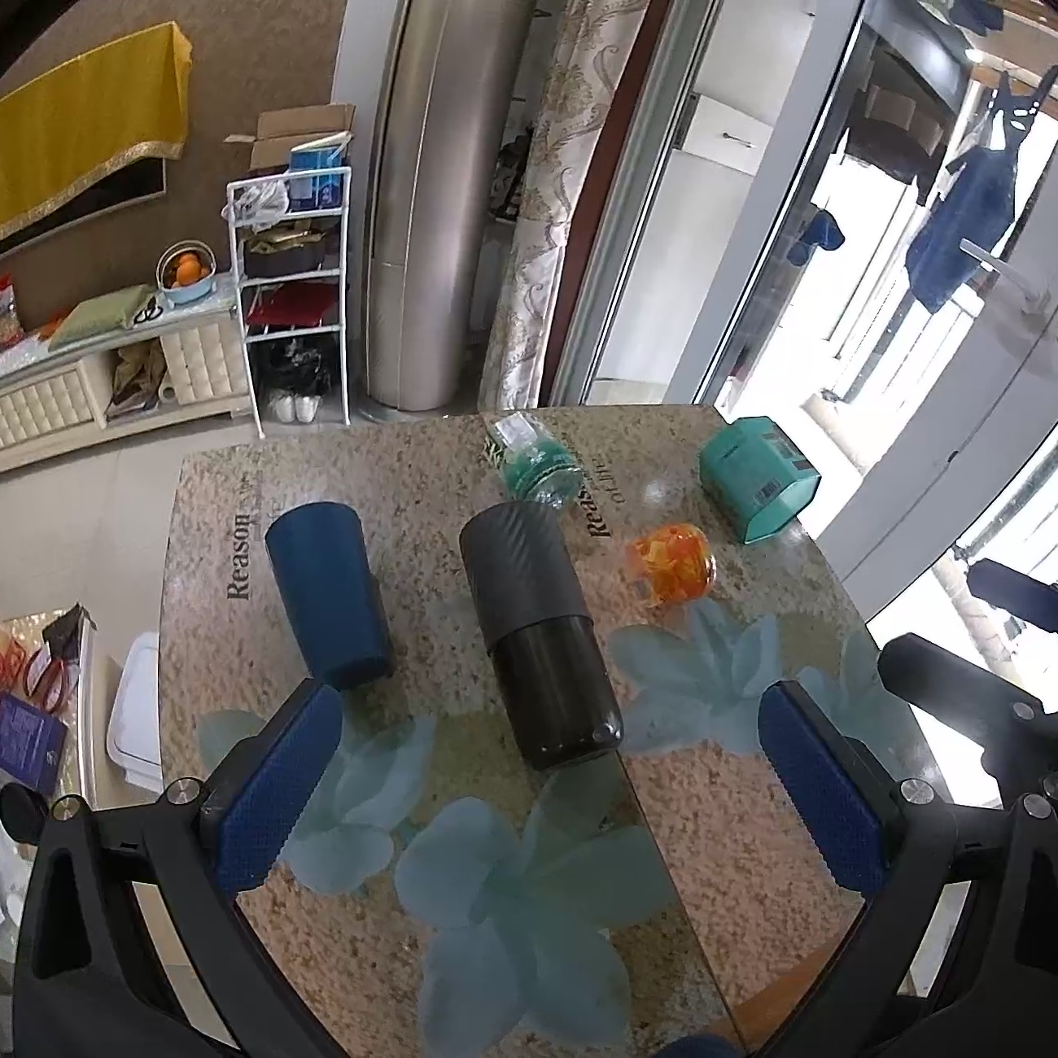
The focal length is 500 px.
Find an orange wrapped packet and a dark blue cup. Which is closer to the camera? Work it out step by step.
Orange wrapped packet: at (671, 566), depth ≈ 37.3 cm
Dark blue cup: at (329, 595), depth ≈ 28.8 cm
Compare the depths: 28.8 < 37.3
Closer to the camera: dark blue cup
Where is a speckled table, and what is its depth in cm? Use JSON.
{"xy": [732, 815], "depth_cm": 31.2}
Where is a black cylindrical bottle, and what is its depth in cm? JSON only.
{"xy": [540, 636], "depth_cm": 29.7}
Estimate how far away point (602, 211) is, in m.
1.171
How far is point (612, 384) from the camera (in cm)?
172.4
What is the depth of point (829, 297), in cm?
182.6
